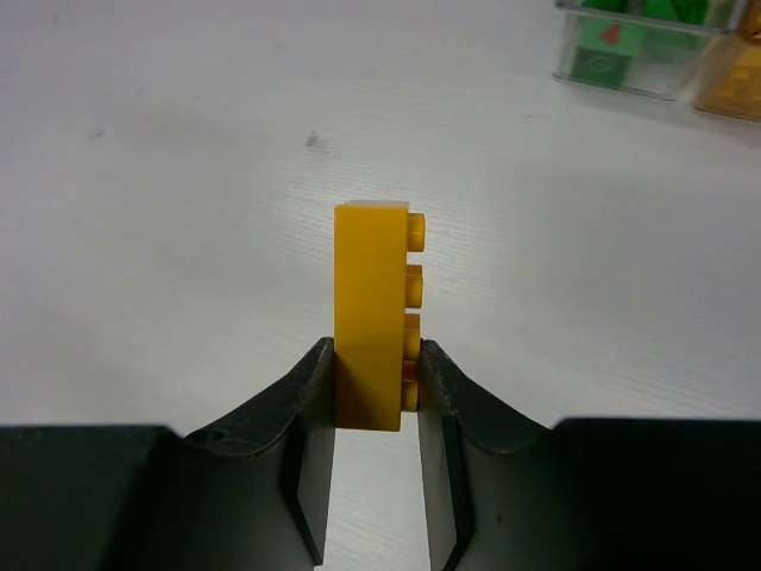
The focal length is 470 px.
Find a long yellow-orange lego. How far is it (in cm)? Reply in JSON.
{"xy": [373, 312], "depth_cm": 12.5}
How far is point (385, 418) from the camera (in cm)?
13.2
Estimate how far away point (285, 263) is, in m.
0.313
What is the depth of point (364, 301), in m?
0.125
